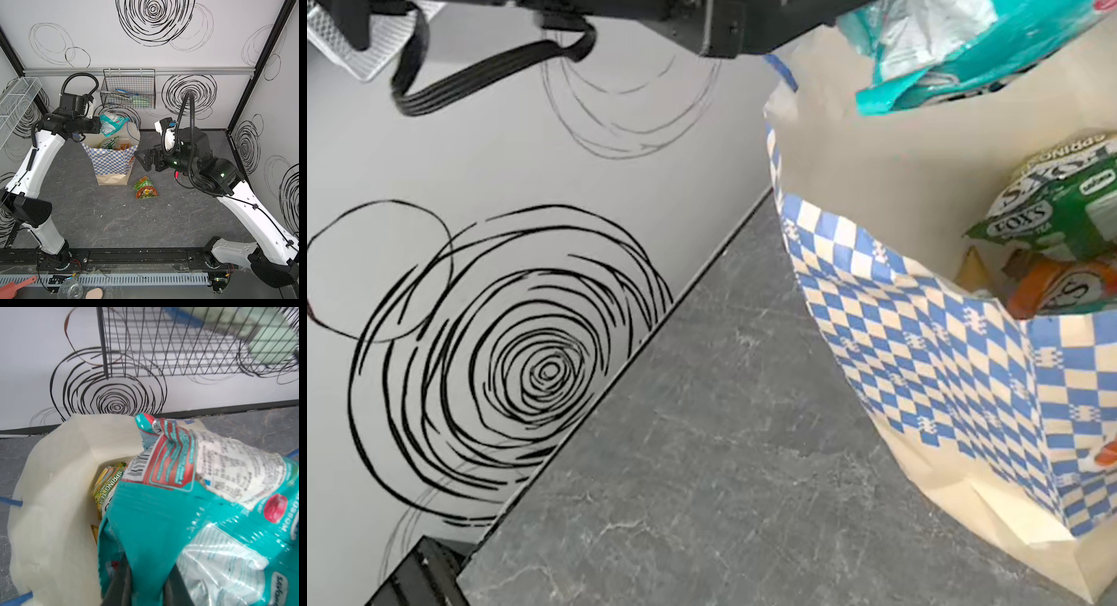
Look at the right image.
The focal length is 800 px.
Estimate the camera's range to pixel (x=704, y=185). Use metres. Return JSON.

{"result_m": 0.869}

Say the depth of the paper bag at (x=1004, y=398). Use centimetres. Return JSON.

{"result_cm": 34.3}

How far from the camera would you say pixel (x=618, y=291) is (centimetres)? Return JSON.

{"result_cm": 85.0}

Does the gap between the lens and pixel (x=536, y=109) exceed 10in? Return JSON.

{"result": true}

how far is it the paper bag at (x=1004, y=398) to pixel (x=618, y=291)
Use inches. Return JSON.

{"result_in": 21.9}

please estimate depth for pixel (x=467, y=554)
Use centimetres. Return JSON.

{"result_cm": 82.9}

